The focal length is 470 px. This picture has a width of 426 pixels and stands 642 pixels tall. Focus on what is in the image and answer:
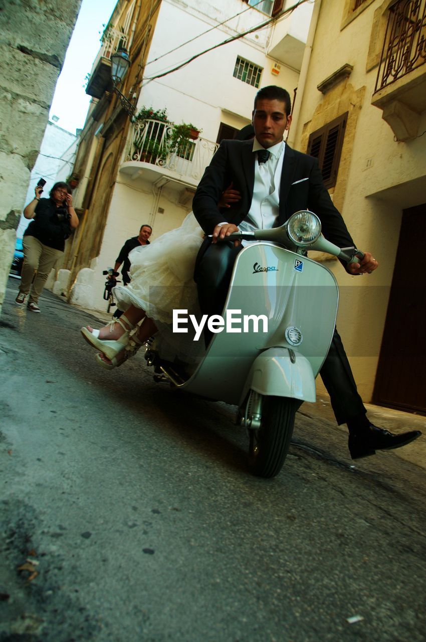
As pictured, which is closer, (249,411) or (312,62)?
(249,411)

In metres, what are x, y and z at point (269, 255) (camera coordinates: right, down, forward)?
(0.28, -0.33, 2.35)

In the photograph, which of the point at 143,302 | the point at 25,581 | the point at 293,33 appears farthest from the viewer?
the point at 293,33

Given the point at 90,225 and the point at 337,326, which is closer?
the point at 337,326

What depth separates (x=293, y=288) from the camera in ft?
7.72

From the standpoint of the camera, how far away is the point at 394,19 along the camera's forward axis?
6742mm

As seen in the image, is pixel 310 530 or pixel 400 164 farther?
pixel 400 164

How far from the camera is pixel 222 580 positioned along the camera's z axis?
126cm

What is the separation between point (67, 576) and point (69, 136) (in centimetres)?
4657

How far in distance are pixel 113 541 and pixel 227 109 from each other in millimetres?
15561

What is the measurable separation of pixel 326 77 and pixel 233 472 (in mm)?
8703

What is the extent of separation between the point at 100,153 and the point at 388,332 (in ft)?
52.9

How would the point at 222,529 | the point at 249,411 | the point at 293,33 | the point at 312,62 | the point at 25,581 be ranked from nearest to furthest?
1. the point at 25,581
2. the point at 222,529
3. the point at 249,411
4. the point at 312,62
5. the point at 293,33

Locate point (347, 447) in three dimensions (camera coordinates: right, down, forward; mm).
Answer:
(994, 931, 3471)

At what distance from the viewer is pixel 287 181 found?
277cm

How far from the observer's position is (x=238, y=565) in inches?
53.3

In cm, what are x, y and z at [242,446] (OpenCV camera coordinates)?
(17, 72, 269)

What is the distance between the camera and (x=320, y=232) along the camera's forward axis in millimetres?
2248

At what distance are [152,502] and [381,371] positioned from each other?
5785mm

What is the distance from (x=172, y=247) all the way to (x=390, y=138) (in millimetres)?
5219

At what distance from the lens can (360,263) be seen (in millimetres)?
2553

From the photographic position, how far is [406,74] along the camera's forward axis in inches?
234

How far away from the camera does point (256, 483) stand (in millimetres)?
2076
